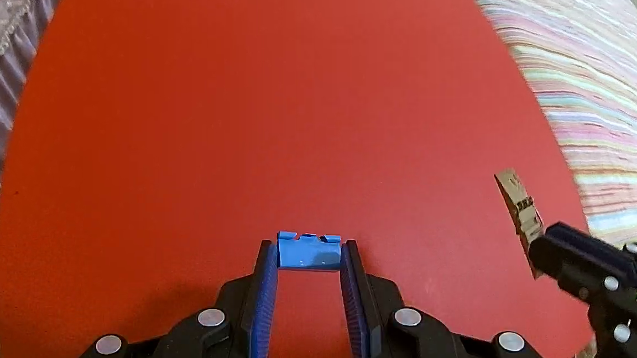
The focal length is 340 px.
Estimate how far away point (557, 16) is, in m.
0.59
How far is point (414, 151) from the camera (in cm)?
26.1
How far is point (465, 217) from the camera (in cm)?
24.3
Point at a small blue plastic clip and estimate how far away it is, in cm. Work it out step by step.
Position in the image: (309, 251)
Edges: (308, 270), (309, 234)
Size in the image = sqrt((309 - 308)^2 + (270 - 234)^2) = 36 px
Actual size: about 1.4 cm
Distance from the camera = focal length * actual size / size in the image = 340 * 1.4 / 36 = 13.2 cm
